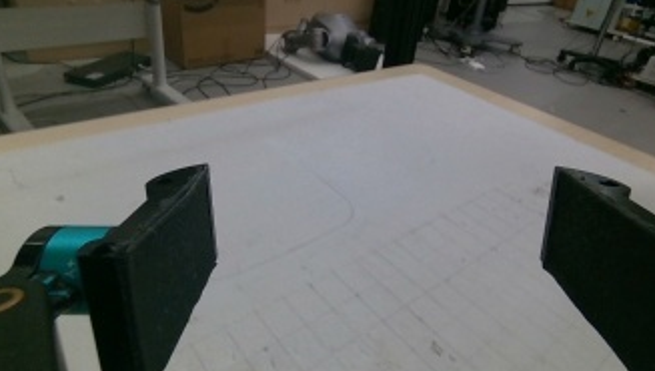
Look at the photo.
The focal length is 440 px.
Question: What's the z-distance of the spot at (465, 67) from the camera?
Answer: 283.9 centimeters, roughly.

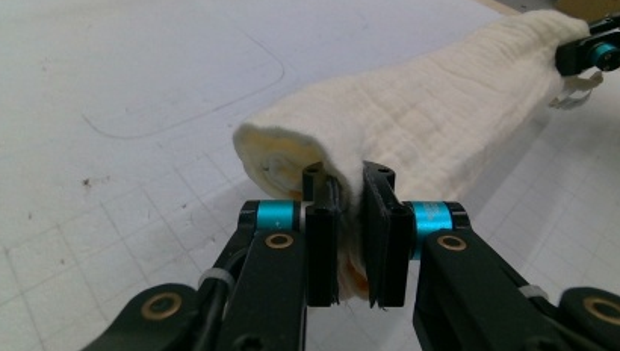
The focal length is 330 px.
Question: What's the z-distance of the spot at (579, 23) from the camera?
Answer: 23.7 centimeters, roughly.

